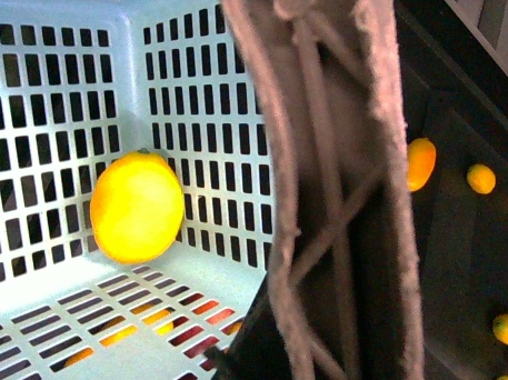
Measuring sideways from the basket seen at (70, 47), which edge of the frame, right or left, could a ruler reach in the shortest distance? left
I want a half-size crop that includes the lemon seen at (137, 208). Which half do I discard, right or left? right
